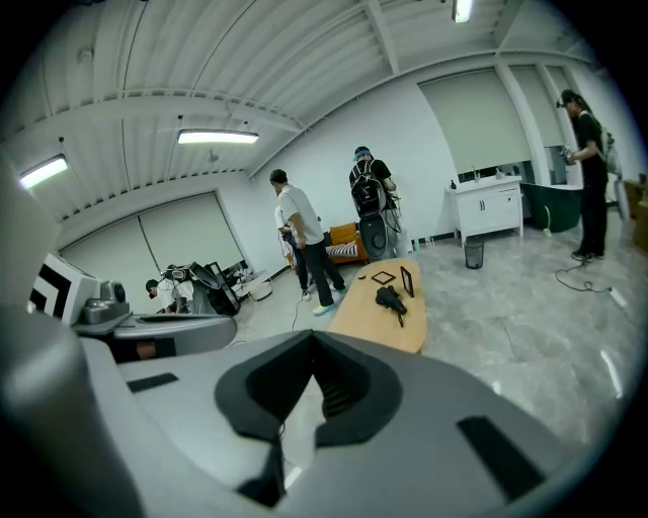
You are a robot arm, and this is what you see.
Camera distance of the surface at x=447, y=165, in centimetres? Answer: Approximately 165.7 cm.
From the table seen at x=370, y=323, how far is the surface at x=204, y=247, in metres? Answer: 3.359 m
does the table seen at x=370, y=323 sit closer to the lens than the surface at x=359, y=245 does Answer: yes
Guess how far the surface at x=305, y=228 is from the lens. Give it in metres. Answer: It's roughly 1.541 m from the lens.
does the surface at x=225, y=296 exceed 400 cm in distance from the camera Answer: no
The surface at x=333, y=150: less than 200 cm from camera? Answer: no
